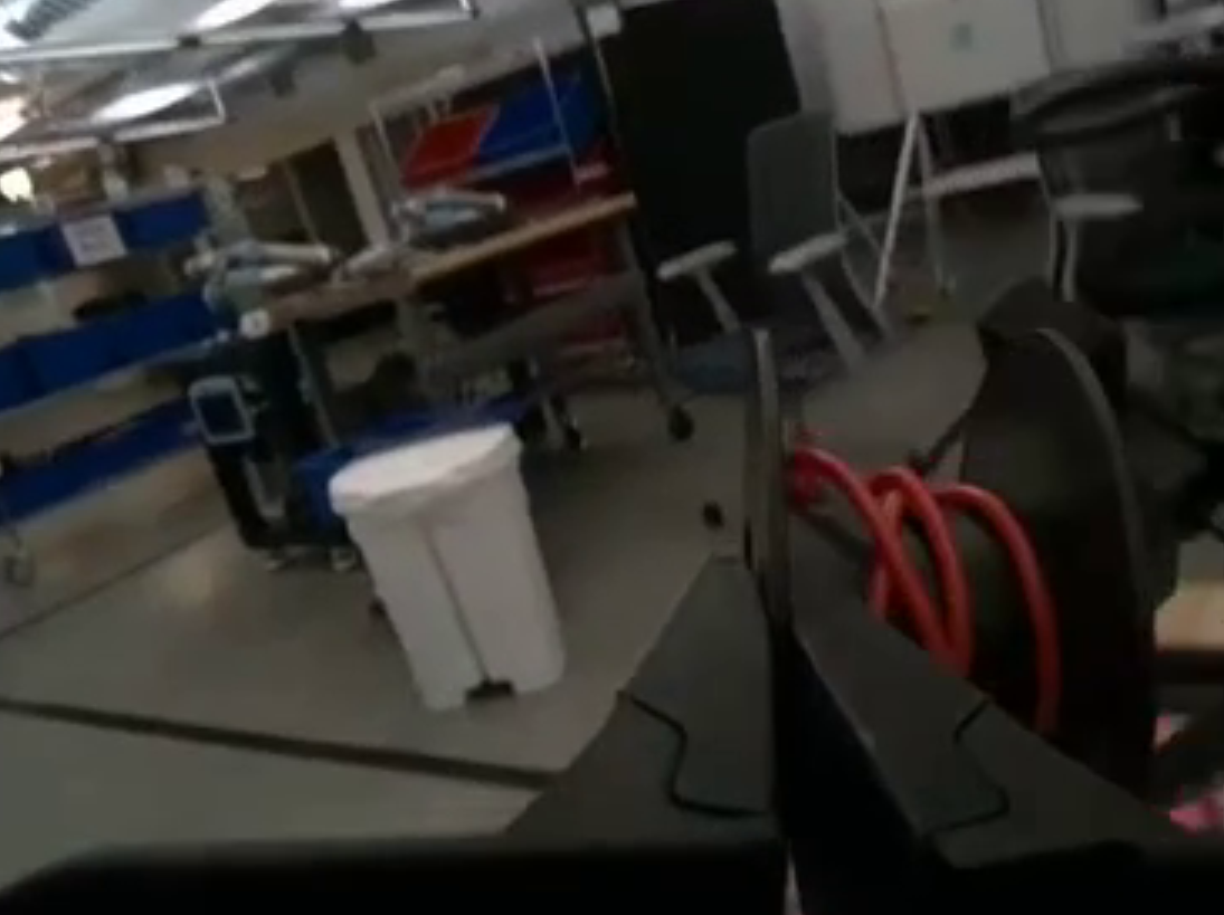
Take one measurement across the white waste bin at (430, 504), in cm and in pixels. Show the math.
Actual size ≈ 38.0 cm
Edge pixels: (377, 587), (537, 551)
Size in the image = √((537 − 377)² + (587 − 551)²) = 164 px
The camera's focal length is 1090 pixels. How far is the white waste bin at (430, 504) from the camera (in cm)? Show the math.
Depth = focal length × actual size / size in the image = 1090 × 38.0 / 164 = 252.6 cm
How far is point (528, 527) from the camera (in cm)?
258.1
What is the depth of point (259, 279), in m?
3.651
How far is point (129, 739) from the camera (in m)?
3.012
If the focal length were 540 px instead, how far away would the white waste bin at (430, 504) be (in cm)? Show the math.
Depth = focal length × actual size / size in the image = 540 × 38.0 / 164 = 125.1 cm
